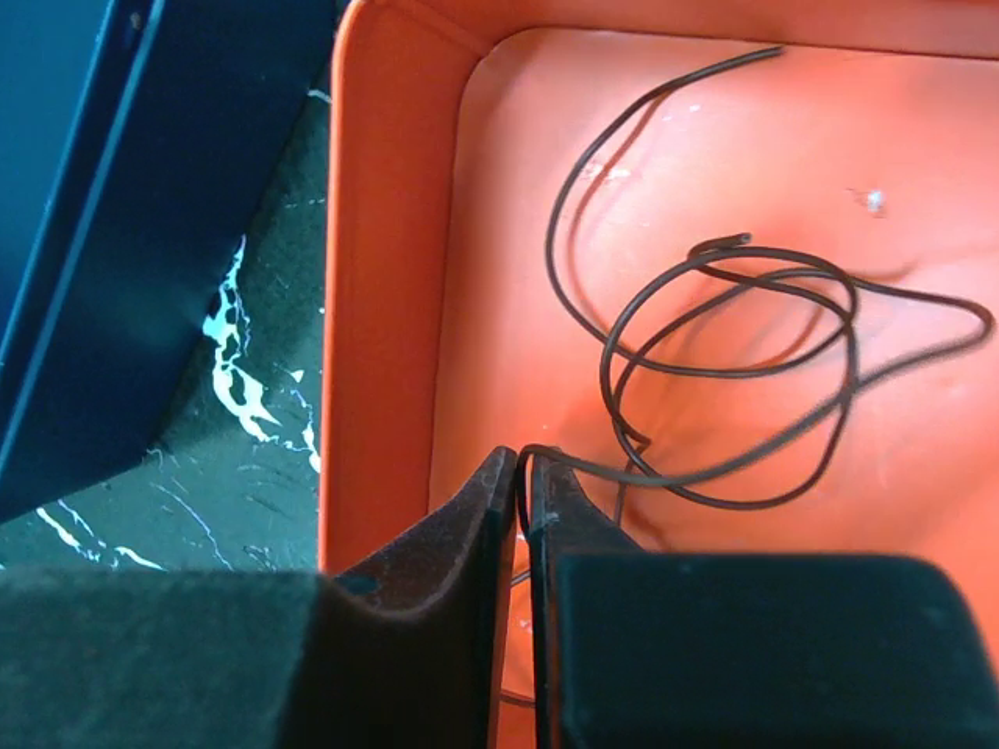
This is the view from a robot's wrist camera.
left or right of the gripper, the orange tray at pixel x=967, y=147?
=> Right
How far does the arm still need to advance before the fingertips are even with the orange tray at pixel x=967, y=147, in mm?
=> Approximately 45 mm
